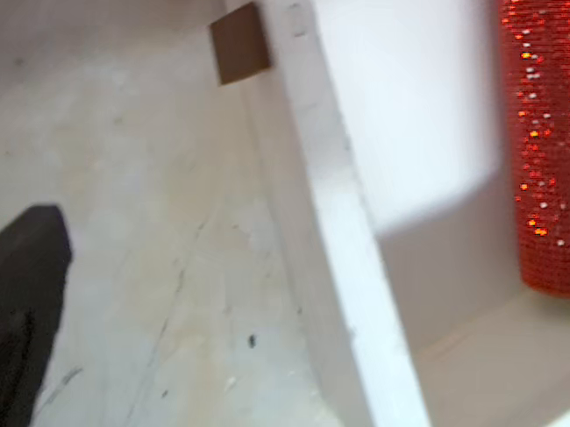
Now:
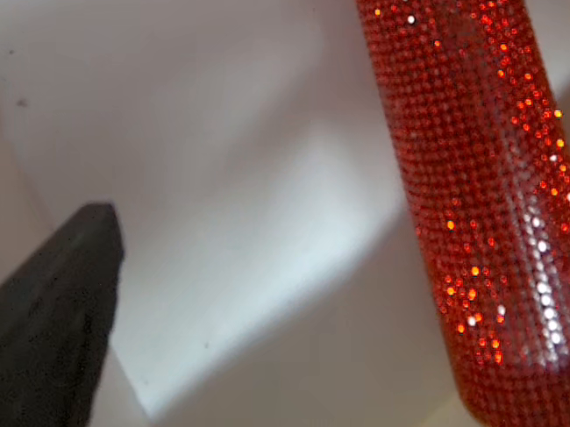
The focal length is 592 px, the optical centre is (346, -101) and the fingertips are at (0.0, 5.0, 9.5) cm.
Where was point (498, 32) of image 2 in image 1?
out of view
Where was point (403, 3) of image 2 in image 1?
[535, 44]
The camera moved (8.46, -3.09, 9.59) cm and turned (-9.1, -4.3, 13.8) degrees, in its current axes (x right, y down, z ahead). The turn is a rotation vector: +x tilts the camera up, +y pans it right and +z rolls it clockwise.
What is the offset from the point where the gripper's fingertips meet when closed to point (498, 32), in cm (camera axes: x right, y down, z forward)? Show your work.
In image 1: out of view, so can't triangulate
Depth: about 13.0 cm
Right of the camera: about 3.3 cm
Down from the camera: about 2.7 cm
From the fingertips = (right, down, depth) - fingertips = (3.3, 2.7, 13.0) - (0.0, 5.0, 9.5) = (3.3, -2.3, 3.5) cm
Between the fingers? no
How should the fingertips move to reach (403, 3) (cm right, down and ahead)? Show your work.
In image 1: (535, 44)
Lens distortion: small
Without the rotation = (535, 44) rotated by (9.1, 4.3, -13.8) degrees = (599, -104)
Disparity in x = 599 - 403 = 196 px
Pixels from centre = 599 - 346 = 253 px
Depth = (focal length * move right - pixels from centre * move ahead) / disparity = (592 * 8.46 - 253 * 9.59) / 196 = (5008.32 - 2426.27) / 196 = 2582.05 / 196 = 13.2 cm
Right of the camera = (x - centre x) * depth / focal length = (403 - 346) * 13.2 / 592 = 1.3 cm
Down from the camera = (y - centre y) * depth / focal length = (3 - (-101)) * 13.2 / 592 = 2.3 cm
From the fingertips = (right, down, depth) - fingertips = (1.3, 2.3, 13.2) - (0.0, 5.0, 9.5) = (1.3, -2.7, 3.7) cm
Between the fingers? no
